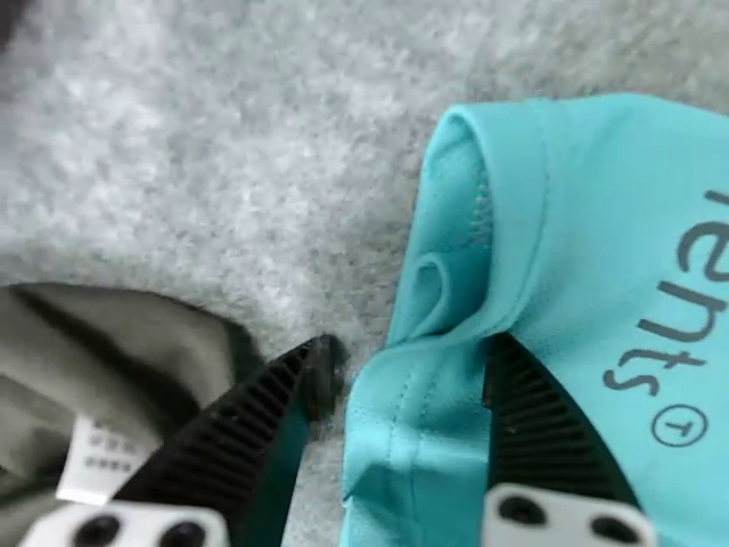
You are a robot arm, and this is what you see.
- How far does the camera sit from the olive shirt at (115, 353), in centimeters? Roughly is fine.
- The depth is 10cm.
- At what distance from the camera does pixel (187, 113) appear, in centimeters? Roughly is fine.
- Estimated at 9cm.
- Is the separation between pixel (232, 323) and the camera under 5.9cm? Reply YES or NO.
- NO
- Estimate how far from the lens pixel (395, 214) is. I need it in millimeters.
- The camera is 106mm from pixel (395, 214).
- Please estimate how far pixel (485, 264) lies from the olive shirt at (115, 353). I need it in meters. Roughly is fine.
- About 0.08m apart.
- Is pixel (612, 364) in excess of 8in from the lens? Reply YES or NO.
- NO
